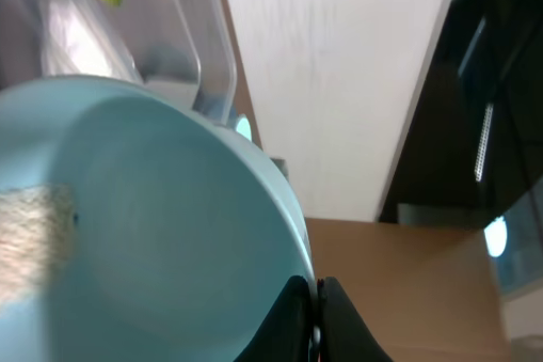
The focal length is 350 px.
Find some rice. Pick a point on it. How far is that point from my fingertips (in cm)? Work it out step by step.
Where the fingertips would meet: pixel (305, 293), depth ≈ 9.5 cm
Rice: pixel (20, 219), depth ≈ 11.5 cm
Forward = object depth - fingertip depth = 11.5 - 9.5 = 2.0 cm
Right of the fingertips ≈ -9.6 cm
Down from the fingertips ≈ -1.7 cm
Straight-line distance = √(forward² + right² + down²) = √(2.0² + (-9.6)² + (-1.7)²) = 10.0 cm
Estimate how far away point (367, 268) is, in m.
1.241
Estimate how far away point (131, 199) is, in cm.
12.9
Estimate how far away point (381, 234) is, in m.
1.317
